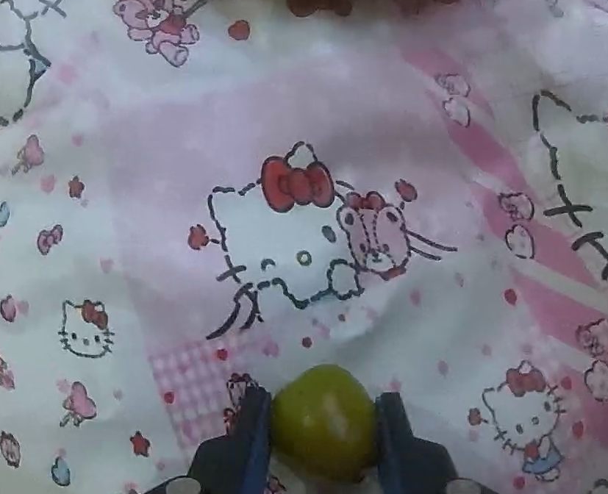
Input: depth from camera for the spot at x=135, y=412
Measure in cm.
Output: 11.6
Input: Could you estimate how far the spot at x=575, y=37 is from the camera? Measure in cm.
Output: 17.6
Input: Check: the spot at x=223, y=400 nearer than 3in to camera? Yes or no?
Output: No.
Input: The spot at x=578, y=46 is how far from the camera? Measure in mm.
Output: 175
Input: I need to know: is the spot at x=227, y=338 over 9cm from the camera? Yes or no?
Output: Yes.
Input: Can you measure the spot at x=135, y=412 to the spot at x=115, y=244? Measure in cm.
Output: 5.0
